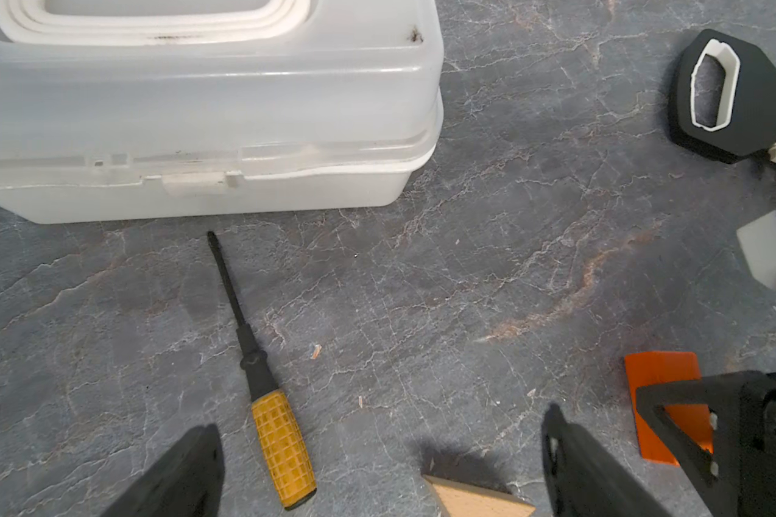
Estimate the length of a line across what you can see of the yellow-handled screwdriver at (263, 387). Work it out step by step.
Real span ≈ 16.2 cm
Opposite edges: (211, 231), (302, 504)
Apparent span = √((302 - 211)² + (504 - 231)²) = 288 px
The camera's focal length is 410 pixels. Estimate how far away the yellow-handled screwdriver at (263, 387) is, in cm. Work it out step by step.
Distance = focal length × real span / apparent span = 410 × 16.2 / 288 = 23.1 cm
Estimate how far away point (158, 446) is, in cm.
23.0
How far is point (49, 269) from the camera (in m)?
0.255
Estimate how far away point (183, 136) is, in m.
0.192
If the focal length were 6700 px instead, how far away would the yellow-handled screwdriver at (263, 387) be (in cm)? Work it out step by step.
Distance = focal length × real span / apparent span = 6700 × 16.2 / 288 = 376.9 cm
